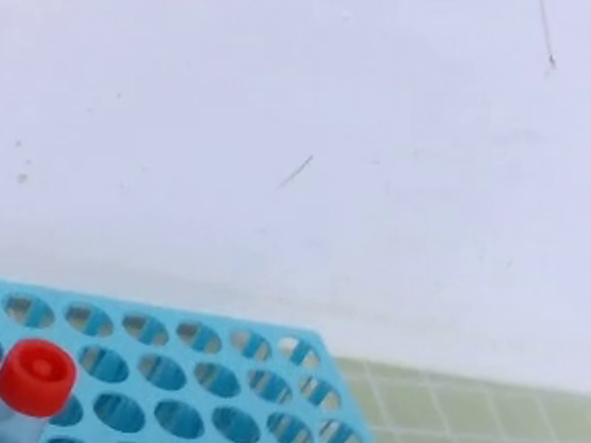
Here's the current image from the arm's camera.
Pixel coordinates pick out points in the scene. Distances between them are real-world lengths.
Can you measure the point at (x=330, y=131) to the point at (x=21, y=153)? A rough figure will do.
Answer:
About 16cm
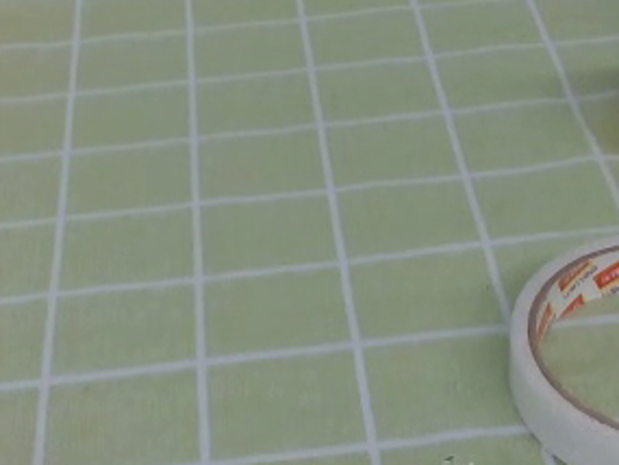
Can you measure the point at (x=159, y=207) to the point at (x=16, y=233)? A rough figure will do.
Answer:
About 5cm
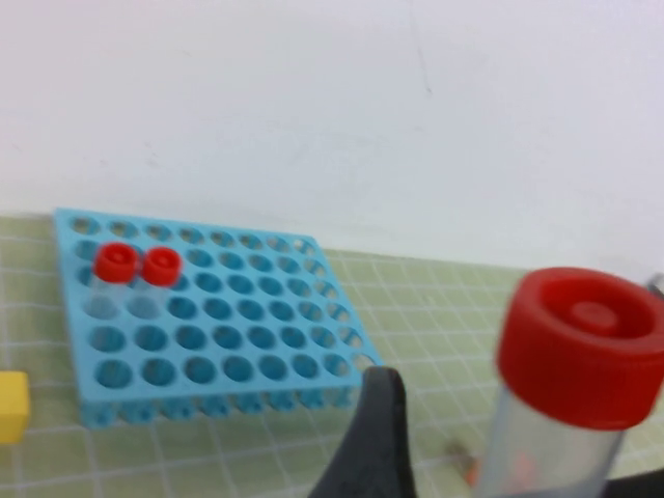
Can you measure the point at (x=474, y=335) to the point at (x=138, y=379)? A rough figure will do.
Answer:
About 49cm
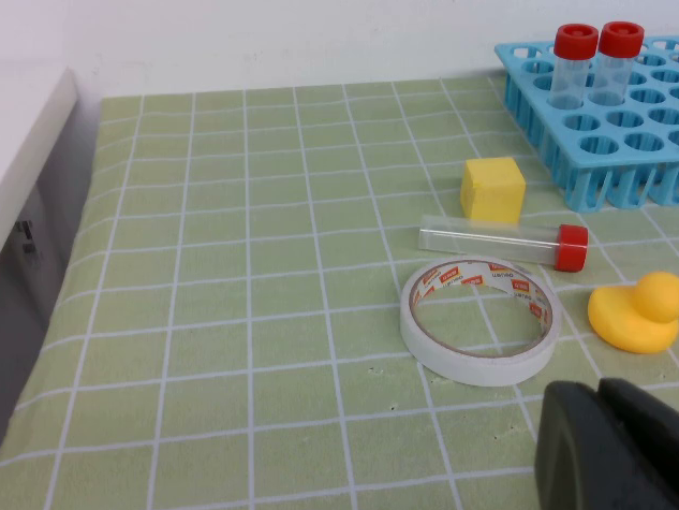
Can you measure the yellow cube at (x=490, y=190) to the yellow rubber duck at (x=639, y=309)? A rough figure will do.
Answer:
About 13cm
